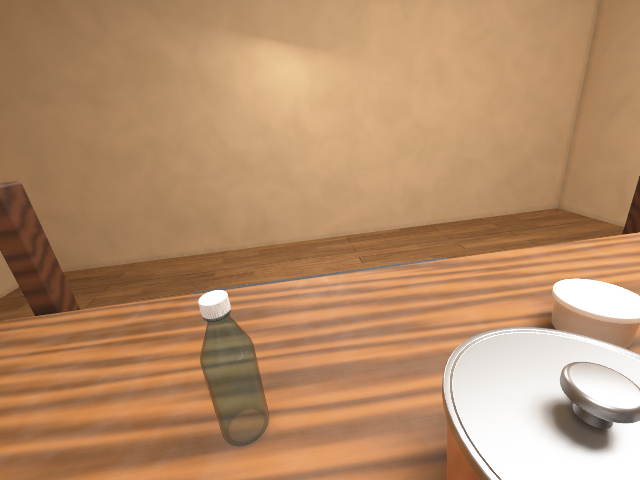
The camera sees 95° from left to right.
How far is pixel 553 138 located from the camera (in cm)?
326.3

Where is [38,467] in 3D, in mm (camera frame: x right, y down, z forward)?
(-317, 256, 329)

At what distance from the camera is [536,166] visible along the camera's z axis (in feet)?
11.013

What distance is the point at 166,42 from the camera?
8.411 feet

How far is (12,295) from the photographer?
2.752 metres

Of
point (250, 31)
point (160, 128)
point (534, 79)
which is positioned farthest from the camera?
point (534, 79)

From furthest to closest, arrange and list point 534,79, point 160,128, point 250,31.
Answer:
point 534,79 → point 160,128 → point 250,31

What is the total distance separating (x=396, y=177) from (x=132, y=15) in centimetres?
281.5

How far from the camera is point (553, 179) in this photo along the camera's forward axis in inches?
135.34

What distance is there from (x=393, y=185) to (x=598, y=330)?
2972mm

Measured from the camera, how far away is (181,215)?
10.177ft

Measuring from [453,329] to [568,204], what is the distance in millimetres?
4040

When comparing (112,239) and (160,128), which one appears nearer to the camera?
(160,128)

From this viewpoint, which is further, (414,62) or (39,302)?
(414,62)

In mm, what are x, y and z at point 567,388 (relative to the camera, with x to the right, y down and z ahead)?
(160, 96, 188)

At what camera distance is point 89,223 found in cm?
302.6

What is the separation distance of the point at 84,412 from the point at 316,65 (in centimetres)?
303.0

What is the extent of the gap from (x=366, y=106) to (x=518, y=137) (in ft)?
5.752

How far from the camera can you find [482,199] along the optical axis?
11.239 feet

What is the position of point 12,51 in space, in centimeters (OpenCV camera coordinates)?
(-259.6, -159.1, 246.7)

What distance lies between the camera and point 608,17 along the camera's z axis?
2.777 metres

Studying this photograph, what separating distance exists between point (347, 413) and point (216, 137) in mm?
2991

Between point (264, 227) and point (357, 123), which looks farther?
point (264, 227)
